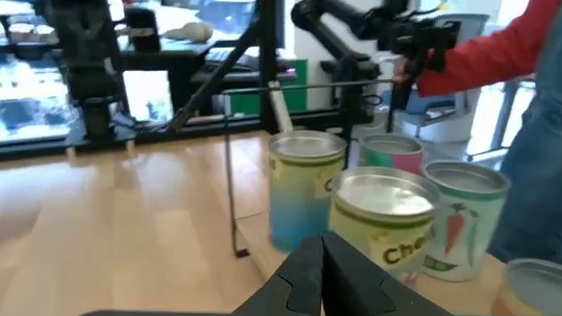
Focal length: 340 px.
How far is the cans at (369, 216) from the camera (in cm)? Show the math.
Real size ≈ 5.7 cm
Opposite edges: (331, 207), (428, 231)
Size in the image = sqrt((428 - 331)^2 + (231 - 207)^2) = 100 px
Depth = focal length * real size / size in the image = 340 * 5.7 / 100 = 19.4 cm
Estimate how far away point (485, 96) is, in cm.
308.2
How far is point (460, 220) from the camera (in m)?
0.247
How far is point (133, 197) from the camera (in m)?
0.505
